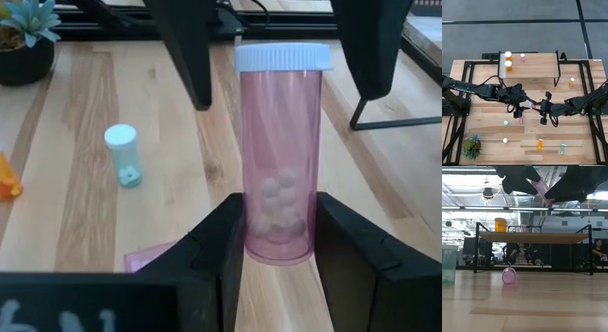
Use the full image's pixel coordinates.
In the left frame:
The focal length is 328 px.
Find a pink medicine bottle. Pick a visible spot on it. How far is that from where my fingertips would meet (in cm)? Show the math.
Where the fingertips would meet: at (277, 207), depth ≈ 10.9 cm
Pink medicine bottle: at (281, 160), depth ≈ 9.2 cm
Ahead = object depth - fingertip depth = 9.2 - 10.9 = -1.7 cm
Right of the fingertips ≈ 0.0 cm
Down from the fingertips ≈ -1.6 cm
Total distance = √(ahead² + right² + down²) = √((-1.7)² + 0.0² + (-1.6)²) = 2.3 cm
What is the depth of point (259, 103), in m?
0.089
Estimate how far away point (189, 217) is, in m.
0.308
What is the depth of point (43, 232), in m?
0.280
